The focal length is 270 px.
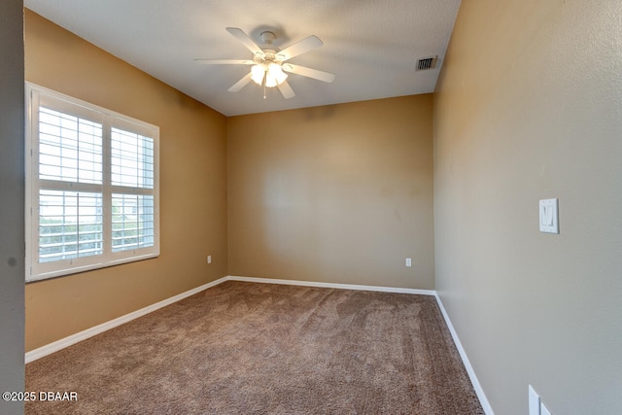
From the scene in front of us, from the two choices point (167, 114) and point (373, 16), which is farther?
point (167, 114)

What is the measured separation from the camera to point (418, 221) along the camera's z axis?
382 cm

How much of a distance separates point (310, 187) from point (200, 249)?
191 cm

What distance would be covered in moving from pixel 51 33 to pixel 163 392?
9.85 ft

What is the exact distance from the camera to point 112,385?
1.85m

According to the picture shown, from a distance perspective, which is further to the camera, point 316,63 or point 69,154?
point 316,63

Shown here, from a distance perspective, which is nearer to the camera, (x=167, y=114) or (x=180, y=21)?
(x=180, y=21)

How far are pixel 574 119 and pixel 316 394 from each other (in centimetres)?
191

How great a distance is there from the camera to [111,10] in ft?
7.10

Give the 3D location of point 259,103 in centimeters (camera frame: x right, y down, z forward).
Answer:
(-79, -158, 409)

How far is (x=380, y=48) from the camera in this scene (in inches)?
106

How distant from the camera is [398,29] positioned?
2416 millimetres

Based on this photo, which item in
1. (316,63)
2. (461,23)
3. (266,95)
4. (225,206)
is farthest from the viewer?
(225,206)

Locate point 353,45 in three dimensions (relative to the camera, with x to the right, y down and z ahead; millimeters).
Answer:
(415, -1592, 2648)

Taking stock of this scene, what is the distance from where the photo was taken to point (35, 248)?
7.04 feet

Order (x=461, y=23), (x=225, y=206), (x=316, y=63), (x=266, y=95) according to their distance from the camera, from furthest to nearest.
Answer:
(x=225, y=206)
(x=266, y=95)
(x=316, y=63)
(x=461, y=23)

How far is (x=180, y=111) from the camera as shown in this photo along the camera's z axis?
3.65m

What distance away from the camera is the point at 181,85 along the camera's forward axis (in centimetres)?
346

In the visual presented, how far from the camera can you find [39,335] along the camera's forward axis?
7.25 feet

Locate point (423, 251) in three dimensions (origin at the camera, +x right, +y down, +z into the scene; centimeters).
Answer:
(158, 62, 380)

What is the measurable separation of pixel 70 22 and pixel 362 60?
2.69 meters

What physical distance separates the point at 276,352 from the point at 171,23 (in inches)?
116

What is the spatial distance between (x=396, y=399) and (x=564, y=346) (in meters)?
1.18
